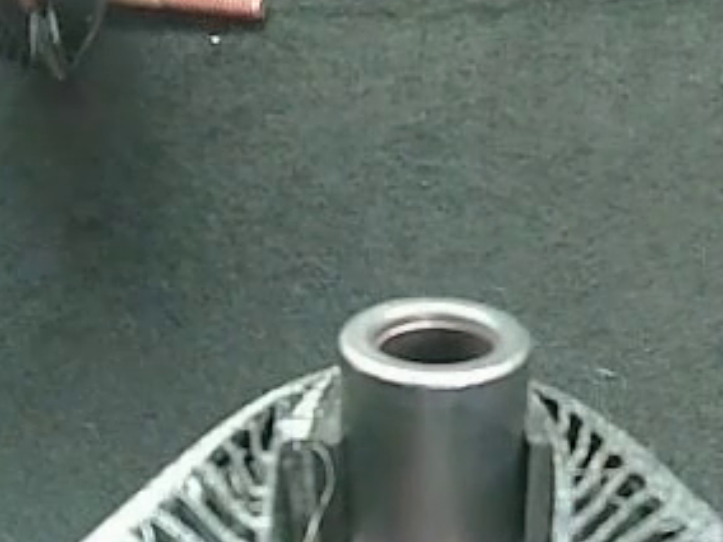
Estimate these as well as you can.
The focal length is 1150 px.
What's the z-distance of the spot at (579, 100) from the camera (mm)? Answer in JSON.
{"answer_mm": 319}
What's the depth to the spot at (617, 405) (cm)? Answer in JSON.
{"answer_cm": 29.3}
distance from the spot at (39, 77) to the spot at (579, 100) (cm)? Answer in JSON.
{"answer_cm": 16.2}
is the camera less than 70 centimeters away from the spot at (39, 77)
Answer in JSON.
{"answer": true}
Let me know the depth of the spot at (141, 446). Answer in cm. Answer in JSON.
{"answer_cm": 31.5}
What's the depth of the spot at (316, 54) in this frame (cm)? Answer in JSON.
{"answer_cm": 34.0}
